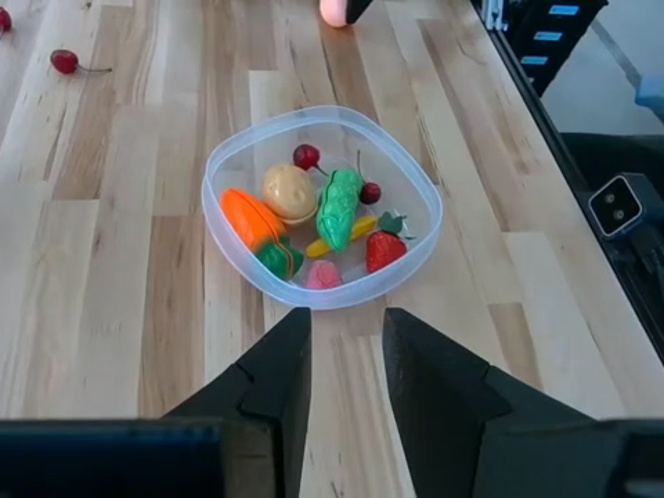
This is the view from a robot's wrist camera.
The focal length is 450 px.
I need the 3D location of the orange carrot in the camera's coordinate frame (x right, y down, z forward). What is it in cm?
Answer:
(-5.2, -2.7, 33.6)
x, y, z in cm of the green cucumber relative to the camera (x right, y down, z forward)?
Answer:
(1.9, -3.8, 35.0)
